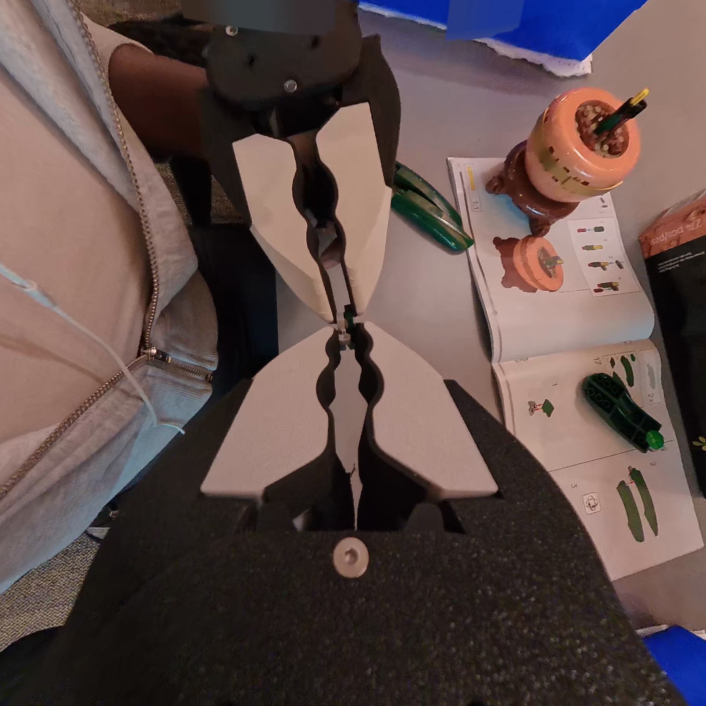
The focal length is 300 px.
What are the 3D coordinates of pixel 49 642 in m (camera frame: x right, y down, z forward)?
(-0.224, 0.214, 0.219)

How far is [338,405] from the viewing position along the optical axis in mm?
230

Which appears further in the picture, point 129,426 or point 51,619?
point 51,619

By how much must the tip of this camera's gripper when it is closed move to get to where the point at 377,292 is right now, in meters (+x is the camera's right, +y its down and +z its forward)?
(0.022, -0.040, 0.105)

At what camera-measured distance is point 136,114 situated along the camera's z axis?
207 millimetres

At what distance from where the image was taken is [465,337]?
257 mm

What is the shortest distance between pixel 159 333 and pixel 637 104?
0.356 metres

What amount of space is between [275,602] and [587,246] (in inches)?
14.81

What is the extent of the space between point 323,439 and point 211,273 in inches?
12.75

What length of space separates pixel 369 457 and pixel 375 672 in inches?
1.56

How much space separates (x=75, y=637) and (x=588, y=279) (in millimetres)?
377

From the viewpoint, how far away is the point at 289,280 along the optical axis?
13.3cm

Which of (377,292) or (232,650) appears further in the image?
(377,292)

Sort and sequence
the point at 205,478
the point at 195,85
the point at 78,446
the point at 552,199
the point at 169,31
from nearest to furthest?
the point at 205,478, the point at 78,446, the point at 195,85, the point at 552,199, the point at 169,31

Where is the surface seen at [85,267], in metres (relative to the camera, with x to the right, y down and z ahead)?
(-0.124, -0.040, 0.138)

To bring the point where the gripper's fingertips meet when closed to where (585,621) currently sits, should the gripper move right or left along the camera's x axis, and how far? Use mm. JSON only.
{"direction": "right", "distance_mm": 37}

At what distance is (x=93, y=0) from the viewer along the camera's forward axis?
2.981 ft

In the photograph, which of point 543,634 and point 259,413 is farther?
point 259,413

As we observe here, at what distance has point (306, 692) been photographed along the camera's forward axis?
3.7 cm

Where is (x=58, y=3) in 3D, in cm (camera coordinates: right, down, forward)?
(-10.2, -12.1, 10.3)

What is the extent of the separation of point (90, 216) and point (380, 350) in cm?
14.9

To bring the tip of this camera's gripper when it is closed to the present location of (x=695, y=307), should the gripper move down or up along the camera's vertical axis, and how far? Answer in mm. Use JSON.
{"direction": "up", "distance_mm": 31}

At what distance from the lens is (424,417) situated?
8.1 centimetres

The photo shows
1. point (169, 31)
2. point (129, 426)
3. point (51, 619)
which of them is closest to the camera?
point (129, 426)

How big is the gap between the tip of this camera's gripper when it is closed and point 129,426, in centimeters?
14.8

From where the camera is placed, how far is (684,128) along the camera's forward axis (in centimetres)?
33.9

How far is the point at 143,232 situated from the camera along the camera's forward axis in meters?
0.165
